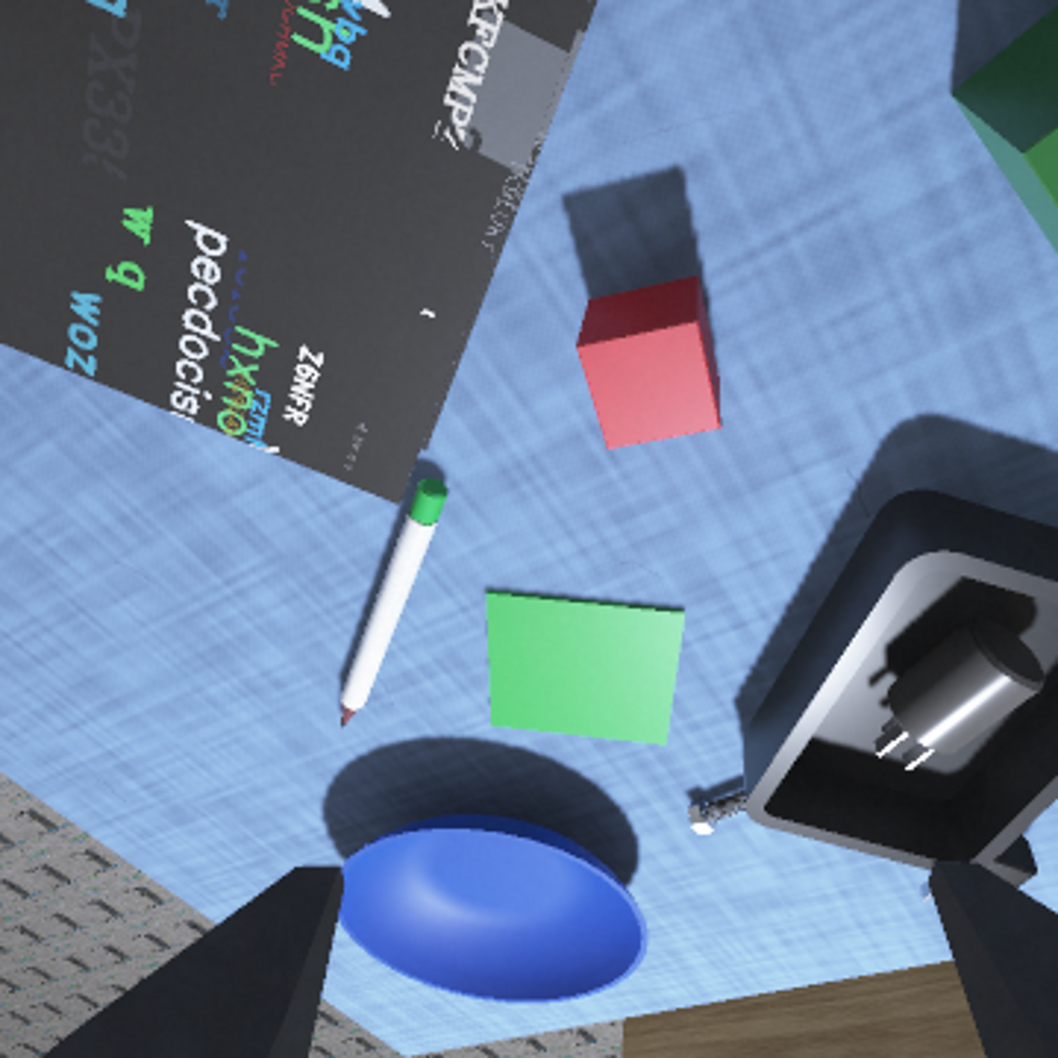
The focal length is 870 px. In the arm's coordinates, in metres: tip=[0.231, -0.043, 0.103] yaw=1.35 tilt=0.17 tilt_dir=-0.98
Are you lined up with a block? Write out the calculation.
Block: pixel (650, 362)
Going straight down, the gripper lands at: (668, 412)
Error right in the picture ≈ -0.005 m
Error up in the picture ≈ 0.014 m
Picture right, in the arm's axes = (cos(yaw), sin(yaw)) = (cos(1.35), sin(1.35)) = (0.219, 0.976)
Picture up, in the arm's axes = (-sin(yaw), cos(yaw)) = (-0.976, 0.219)
Move = error right × picture right + error up × picture up = -0.005 × (0.219, 0.976) + 0.014 × (-0.976, 0.219) = (-0.015, -0.002) m
Target = tip + move = (0.231, -0.043) + (-0.015, -0.002) = (0.216, -0.045) m
Length of the move = √((-0.015)² + (-0.002)²) = 0.015 m
Lined up (within 0.02 m)? 0.015 < 0.02, so yes
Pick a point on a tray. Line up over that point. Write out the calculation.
Tray: pixel (1009, 756)
Going straight down, the gripper lands at: (668, 412)
Error right in the picture ≈ 0.136 m
Error up in the picture ≈ -0.147 m
Picture right, in the arm's axes = (cos(yaw), sin(yaw)) = (cos(1.35), sin(1.35)) = (0.219, 0.976)
Picture up, in the arm's axes = (-sin(yaw), cos(yaw)) = (-0.976, 0.219)
Move = error right × picture right + error up × picture up = 0.136 × (0.219, 0.976) + (-0.147) × (-0.976, 0.219) = (0.173, 0.101) m
Target = tip + move = (0.231, -0.043) + (0.173, 0.101) = (0.404, 0.058) m
Length of the move = √(0.173² + 0.101²) = 0.200 m
Lined up already (within 0.02 m)? 0.200 ≥ 0.02, so no
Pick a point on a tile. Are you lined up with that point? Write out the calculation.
Tile: pixel (583, 665)
Going straight down, the gripper lands at: (668, 412)
Error right in the picture ≈ -0.024 m
Error up in the picture ≈ -0.126 m
Picture right, in the arm's axes = (cos(yaw), sin(yaw)) = (cos(1.35), sin(1.35)) = (0.219, 0.976)
Picture up, in the arm's axes = (-sin(yaw), cos(yaw)) = (-0.976, 0.219)
Move = error right × picture right + error up × picture up = -0.024 × (0.219, 0.976) + (-0.126) × (-0.976, 0.219) = (0.118, -0.051) m
Target = tip + move = (0.231, -0.043) + (0.118, -0.051) = (0.349, -0.094) m
Length of the move = √(0.118² + (-0.051)²) = 0.129 m
Lined up (within 0.02 m)? 0.129 ≥ 0.02, so no
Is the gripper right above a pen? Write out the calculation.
Pen: pixel (392, 595)
Going straight down, the gripper lands at: (668, 412)
Error right in the picture ≈ -0.092 m
Error up in the picture ≈ -0.091 m
Picture right, in the arm's axes = (cos(yaw), sin(yaw)) = (cos(1.35), sin(1.35)) = (0.219, 0.976)
Picture up, in the arm's axes = (-sin(yaw), cos(yaw)) = (-0.976, 0.219)
Move = error right × picture right + error up × picture up = -0.092 × (0.219, 0.976) + (-0.091) × (-0.976, 0.219) = (0.069, -0.110) m
Target = tip + move = (0.231, -0.043) + (0.069, -0.110) = (0.300, -0.153) m
Length of the move = √(0.069² + (-0.110)²) = 0.130 m
Lined up (within 0.02 m)? 0.130 ≥ 0.02, so no
